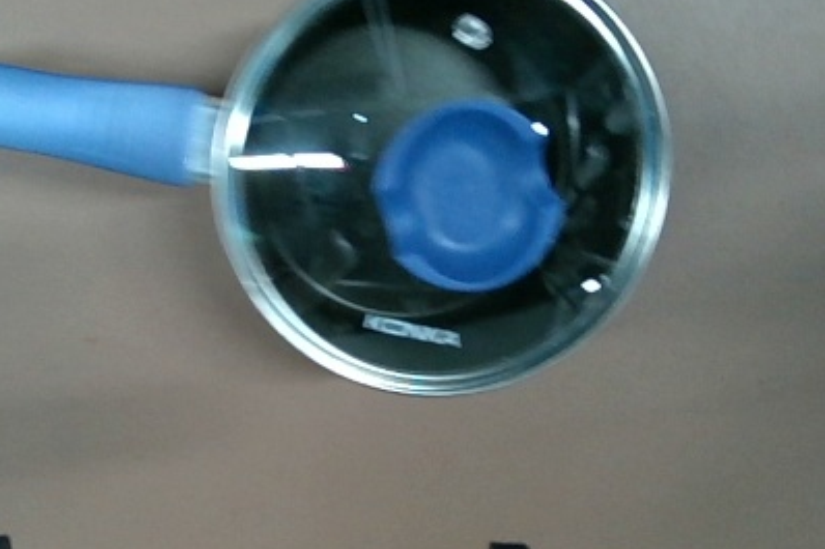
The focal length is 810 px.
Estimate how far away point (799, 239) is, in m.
0.399
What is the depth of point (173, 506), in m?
0.426
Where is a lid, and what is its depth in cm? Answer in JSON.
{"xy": [440, 156], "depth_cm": 26.3}
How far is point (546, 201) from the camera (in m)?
0.262
